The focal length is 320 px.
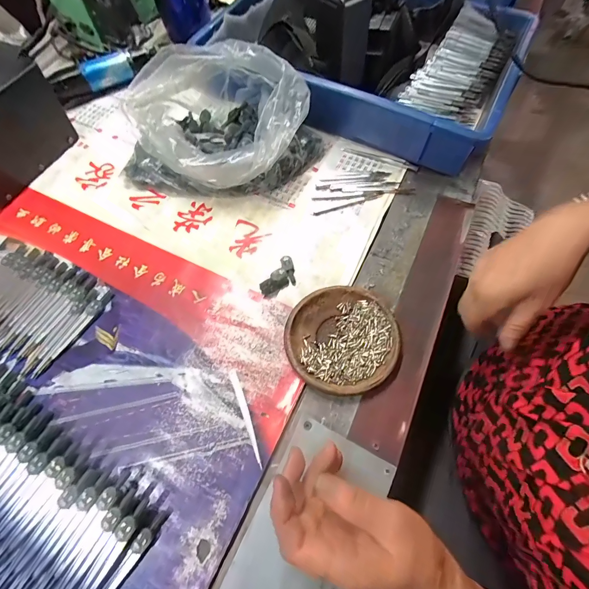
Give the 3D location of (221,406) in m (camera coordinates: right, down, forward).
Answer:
(-0.073, 0.112, 0.320)

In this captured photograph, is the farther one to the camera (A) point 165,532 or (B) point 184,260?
(B) point 184,260

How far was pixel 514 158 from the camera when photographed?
55.64 inches

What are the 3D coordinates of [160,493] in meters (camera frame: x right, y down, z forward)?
(-0.122, 0.180, 0.290)

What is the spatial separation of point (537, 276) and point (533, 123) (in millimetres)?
1434

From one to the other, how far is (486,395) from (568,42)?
88.18 inches

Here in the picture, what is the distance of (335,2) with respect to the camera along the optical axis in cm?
37.4

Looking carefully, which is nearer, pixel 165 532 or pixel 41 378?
pixel 165 532

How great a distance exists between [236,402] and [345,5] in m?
0.46

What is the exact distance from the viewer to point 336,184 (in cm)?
43.2

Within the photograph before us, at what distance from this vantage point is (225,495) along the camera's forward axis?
286 mm

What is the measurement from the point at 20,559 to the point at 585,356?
48.5 centimetres

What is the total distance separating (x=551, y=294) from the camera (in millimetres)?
285

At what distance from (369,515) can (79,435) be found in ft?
0.90

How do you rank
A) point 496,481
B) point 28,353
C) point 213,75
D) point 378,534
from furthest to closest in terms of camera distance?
point 213,75
point 28,353
point 496,481
point 378,534

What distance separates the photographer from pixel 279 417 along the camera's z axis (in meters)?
0.31

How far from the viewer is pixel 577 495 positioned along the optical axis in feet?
0.75

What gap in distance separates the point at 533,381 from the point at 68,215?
0.57 metres

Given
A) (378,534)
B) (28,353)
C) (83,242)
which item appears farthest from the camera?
(83,242)

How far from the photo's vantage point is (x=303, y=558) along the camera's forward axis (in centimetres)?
20.5

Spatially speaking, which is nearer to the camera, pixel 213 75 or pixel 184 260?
pixel 184 260

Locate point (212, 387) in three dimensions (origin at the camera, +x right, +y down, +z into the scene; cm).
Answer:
(-8.4, 9.6, 32.8)

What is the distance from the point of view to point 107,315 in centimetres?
36.4
